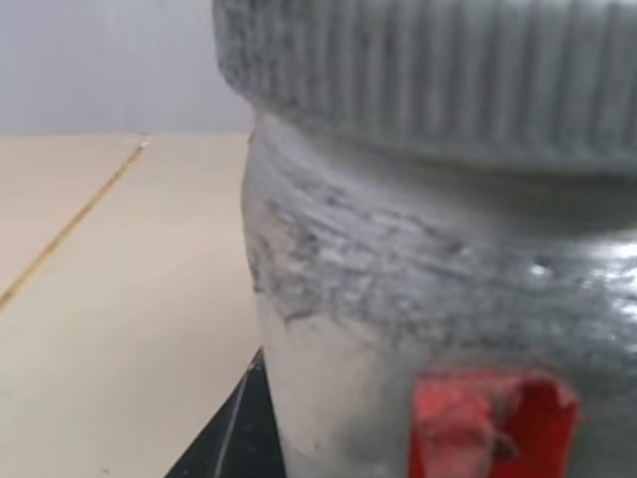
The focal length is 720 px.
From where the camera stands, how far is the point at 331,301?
0.180 ft

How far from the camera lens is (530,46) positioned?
0.151 feet

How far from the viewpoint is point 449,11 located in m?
0.05

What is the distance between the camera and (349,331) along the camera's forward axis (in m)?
0.05

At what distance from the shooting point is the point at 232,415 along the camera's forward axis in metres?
0.07

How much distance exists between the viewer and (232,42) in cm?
5.9
